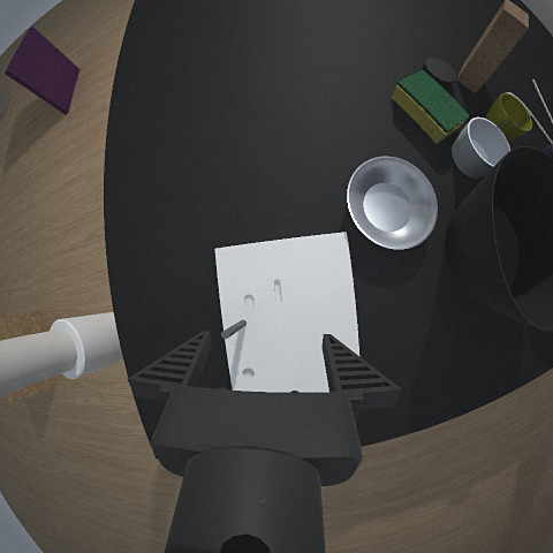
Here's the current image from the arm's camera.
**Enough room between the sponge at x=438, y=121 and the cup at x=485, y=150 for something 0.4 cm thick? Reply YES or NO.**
YES

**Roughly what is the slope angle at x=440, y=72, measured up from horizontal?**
1 degree

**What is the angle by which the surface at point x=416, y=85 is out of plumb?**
90 degrees

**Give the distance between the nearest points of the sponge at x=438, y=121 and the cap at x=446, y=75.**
2.8 cm

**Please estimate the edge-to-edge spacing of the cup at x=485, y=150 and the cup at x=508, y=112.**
2.3 cm

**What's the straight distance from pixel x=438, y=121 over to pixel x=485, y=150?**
9.3 cm

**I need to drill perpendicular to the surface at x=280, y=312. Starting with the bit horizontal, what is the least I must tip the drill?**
90 degrees

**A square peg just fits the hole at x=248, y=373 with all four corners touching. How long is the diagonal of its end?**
1.3 cm

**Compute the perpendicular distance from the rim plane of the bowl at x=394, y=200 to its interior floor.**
2.4 cm

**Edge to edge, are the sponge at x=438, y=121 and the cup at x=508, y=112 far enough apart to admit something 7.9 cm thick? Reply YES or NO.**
NO

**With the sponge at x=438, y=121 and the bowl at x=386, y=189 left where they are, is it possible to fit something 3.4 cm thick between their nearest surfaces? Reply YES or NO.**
YES

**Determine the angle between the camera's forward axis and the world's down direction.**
6 degrees

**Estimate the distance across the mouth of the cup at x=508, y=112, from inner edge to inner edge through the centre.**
5.7 cm

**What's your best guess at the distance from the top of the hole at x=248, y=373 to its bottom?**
0.5 cm

